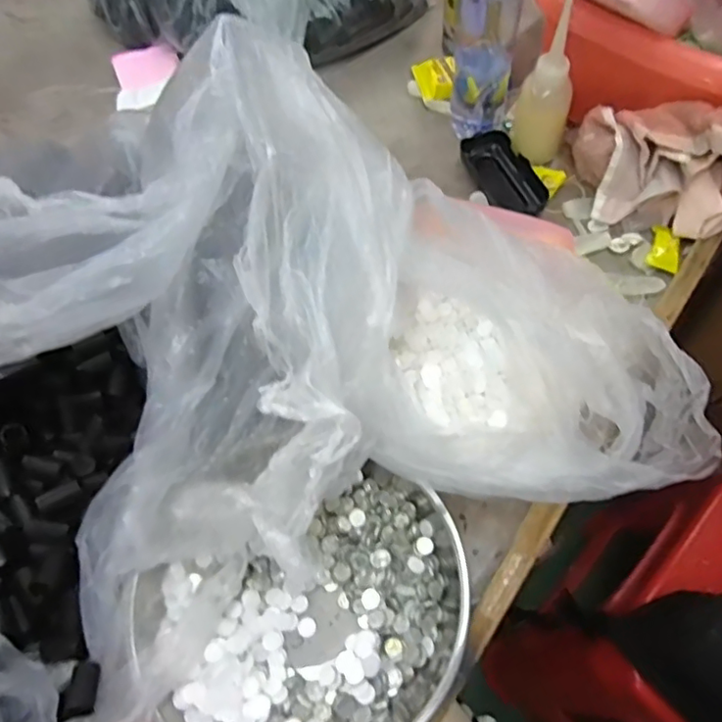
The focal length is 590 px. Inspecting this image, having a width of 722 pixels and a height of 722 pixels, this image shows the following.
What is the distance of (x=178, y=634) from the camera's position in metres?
0.395

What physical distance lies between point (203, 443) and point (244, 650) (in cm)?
15.1

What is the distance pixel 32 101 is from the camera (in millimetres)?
710

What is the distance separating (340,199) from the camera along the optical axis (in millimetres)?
355

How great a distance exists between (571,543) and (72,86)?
2.958 ft

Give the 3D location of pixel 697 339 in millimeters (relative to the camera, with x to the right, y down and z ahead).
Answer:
(427, -26, 722)

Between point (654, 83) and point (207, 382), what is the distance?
46.1cm

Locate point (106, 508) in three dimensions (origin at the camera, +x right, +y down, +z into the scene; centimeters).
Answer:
(-17.0, 10.1, 40.4)

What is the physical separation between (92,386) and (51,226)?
14.7 centimetres

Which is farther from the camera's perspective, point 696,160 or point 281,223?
point 696,160

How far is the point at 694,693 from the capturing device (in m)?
0.500

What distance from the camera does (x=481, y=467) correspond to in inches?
15.48

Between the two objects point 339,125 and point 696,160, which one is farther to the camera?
point 696,160

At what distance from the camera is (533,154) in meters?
0.607

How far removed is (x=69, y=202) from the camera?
1.365ft

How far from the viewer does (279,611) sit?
42.6 cm

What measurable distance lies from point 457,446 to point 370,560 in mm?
110

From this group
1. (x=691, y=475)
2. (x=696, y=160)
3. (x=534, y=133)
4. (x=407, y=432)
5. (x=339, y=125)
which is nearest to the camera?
(x=691, y=475)

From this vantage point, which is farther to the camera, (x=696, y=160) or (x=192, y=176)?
(x=696, y=160)

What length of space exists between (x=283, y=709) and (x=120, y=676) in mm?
109

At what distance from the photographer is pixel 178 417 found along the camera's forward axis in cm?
38.2

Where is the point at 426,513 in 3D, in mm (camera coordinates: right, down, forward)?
(50, 115, 434)

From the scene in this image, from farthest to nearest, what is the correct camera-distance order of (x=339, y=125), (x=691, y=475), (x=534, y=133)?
(x=534, y=133) → (x=339, y=125) → (x=691, y=475)
